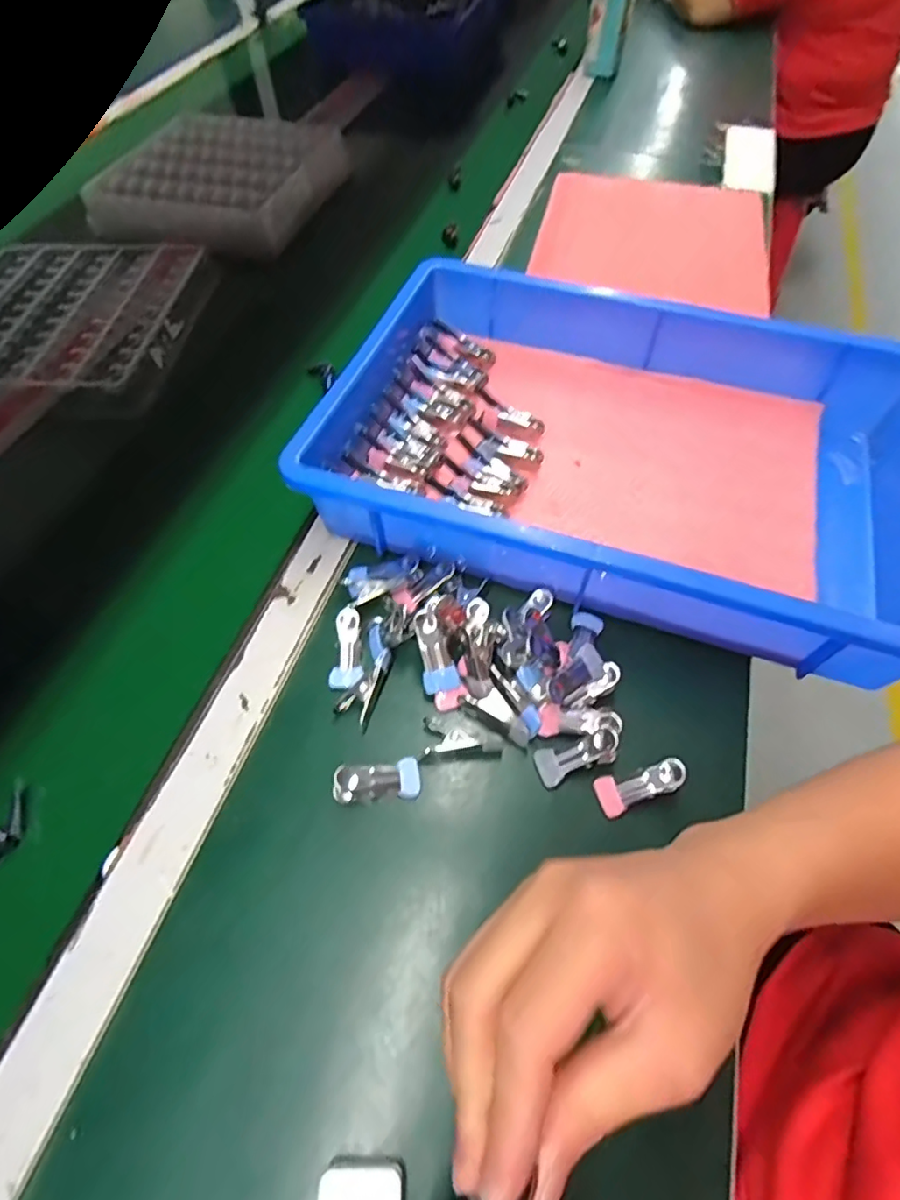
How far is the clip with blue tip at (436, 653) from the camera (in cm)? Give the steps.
Edge pixels: (419, 610), (446, 692)
Actual size ≈ 5.5 cm
Size in pixels = √((446 - 419)² + (692 - 610)²) = 86 px
Focal length ≈ 560 px
Depth = focal length × actual size / size in pixels = 560 × 5.5 / 86 = 35.8 cm
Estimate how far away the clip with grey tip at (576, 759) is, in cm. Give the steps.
Edge pixels: (536, 772), (619, 743)
Actual size ≈ 5.3 cm
Size in pixels = √((619 - 536)² + (772 - 743)²) = 88 px
Depth = focal length × actual size / size in pixels = 560 × 5.3 / 88 = 33.7 cm
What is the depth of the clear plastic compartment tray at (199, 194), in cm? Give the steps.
Edge pixels: (92, 178), (326, 201)
Actual size ≈ 29.9 cm
Size in pixels = √((326 - 92)² + (201 - 178)²) = 235 px
Depth = focal length × actual size / size in pixels = 560 × 29.9 / 235 = 71.3 cm
